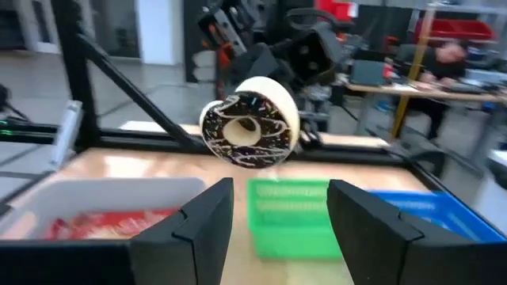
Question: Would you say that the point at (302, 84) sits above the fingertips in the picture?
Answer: Yes.

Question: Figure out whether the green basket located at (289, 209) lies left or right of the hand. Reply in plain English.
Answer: For alignment with the green basket located at (289, 209), the direction of travel is right.

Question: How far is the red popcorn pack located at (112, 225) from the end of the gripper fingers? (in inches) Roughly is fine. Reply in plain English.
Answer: From the fingertips, the distance to the red popcorn pack located at (112, 225) comes to 11 in.

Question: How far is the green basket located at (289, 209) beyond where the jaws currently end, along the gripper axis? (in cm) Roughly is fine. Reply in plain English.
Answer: Looking down the gripper's axis, the fingertips are behind the green basket located at (289, 209) by 24 cm.

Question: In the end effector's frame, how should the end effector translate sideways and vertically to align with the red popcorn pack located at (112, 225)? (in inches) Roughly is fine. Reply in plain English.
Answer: The alignment correction needed for the red popcorn pack located at (112, 225) in the gripper's own frame is 7 in left and 5 in down.

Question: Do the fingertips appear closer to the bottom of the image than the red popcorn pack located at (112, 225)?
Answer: No.

